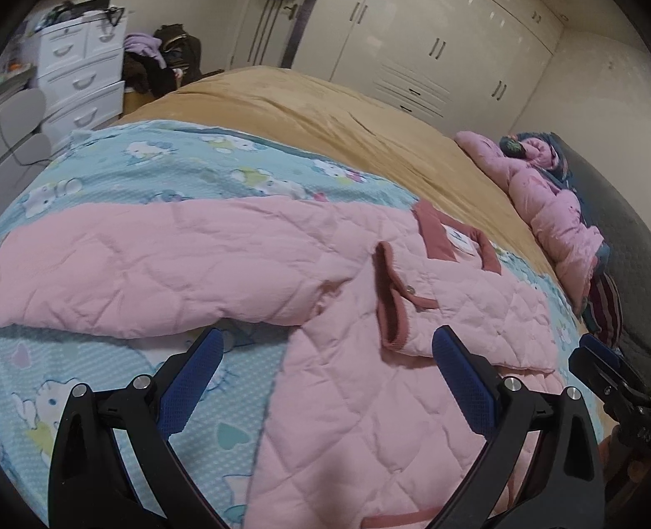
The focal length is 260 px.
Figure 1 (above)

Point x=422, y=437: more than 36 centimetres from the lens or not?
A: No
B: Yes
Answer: A
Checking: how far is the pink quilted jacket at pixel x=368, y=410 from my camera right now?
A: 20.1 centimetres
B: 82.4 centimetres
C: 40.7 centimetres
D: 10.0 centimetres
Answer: A
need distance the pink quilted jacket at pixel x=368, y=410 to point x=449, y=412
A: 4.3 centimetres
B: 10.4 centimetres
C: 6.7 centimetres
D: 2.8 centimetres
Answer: B
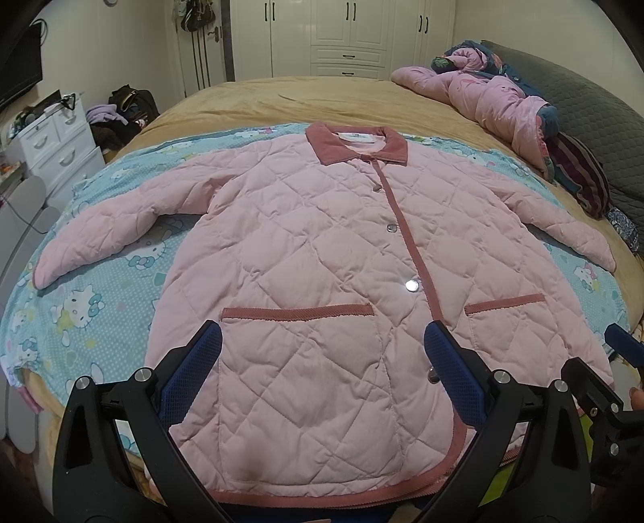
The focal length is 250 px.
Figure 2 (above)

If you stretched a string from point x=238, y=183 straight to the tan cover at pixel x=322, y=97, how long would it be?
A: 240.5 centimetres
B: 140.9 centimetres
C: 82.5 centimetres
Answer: C
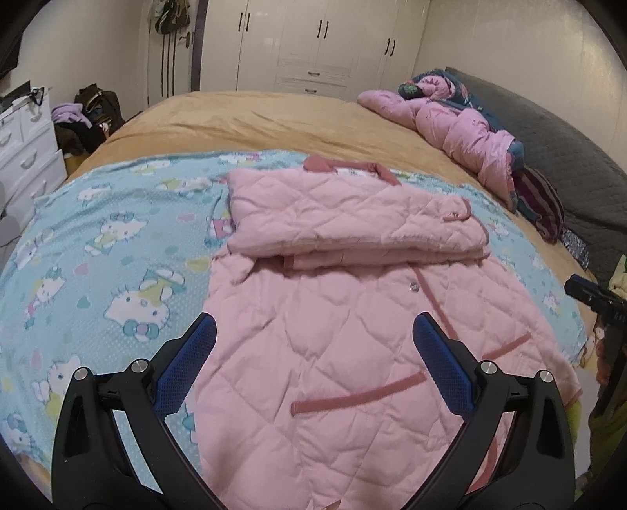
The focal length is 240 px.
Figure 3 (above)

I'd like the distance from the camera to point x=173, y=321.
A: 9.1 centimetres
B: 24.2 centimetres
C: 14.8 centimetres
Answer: B
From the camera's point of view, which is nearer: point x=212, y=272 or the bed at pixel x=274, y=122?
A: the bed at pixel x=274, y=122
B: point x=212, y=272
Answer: B
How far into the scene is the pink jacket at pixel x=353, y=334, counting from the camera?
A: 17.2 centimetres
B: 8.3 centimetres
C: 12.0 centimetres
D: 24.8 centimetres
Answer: D
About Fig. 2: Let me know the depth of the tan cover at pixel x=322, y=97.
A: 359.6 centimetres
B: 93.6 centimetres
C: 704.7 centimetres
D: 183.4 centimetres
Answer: B
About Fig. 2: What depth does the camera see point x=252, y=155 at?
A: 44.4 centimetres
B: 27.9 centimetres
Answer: A
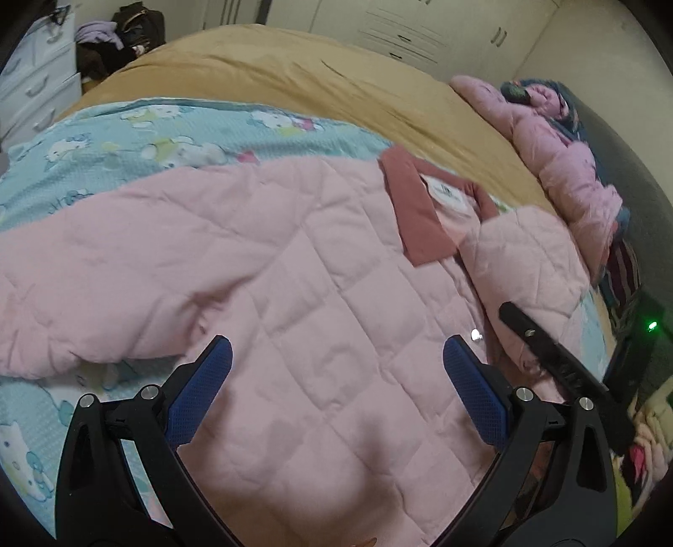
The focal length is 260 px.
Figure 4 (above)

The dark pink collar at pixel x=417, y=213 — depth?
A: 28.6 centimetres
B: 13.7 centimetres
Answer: A
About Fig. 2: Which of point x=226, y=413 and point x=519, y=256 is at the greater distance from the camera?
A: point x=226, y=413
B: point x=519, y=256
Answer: B
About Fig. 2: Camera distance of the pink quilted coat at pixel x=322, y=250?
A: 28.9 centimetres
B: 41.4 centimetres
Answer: A
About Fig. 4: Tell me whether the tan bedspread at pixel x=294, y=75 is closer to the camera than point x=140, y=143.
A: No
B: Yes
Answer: A
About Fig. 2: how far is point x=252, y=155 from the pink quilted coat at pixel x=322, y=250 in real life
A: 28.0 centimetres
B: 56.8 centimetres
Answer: A
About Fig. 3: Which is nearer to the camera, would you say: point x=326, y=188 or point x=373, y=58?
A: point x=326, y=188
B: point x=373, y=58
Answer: A
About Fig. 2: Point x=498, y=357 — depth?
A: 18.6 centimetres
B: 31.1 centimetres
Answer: A
